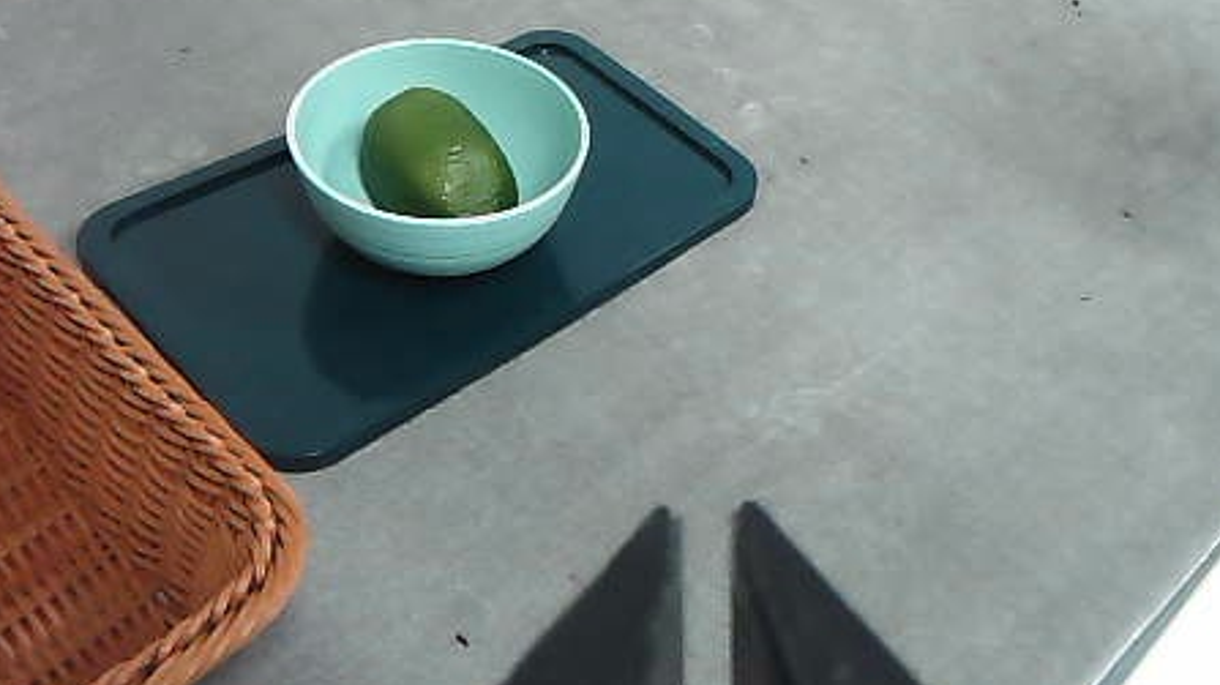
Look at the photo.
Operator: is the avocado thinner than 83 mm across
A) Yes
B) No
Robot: A) Yes
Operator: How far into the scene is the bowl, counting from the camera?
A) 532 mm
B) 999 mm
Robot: A) 532 mm
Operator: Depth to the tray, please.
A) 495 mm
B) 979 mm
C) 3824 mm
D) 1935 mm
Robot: A) 495 mm
